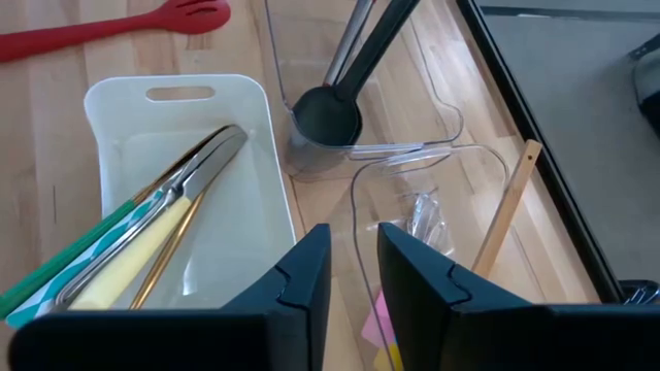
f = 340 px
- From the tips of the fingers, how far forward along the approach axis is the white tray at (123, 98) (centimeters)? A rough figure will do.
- 18 centimeters or so.
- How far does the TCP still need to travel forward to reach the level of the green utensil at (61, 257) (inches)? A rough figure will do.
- Close to 3 inches.
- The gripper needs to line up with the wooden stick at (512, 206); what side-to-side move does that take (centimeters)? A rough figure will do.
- Something like 16 centimeters right.
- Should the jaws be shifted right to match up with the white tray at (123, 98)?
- No
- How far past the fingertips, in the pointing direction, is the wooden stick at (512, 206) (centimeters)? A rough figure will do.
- 19 centimeters more.
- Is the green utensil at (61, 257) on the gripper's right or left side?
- Left, that's it.
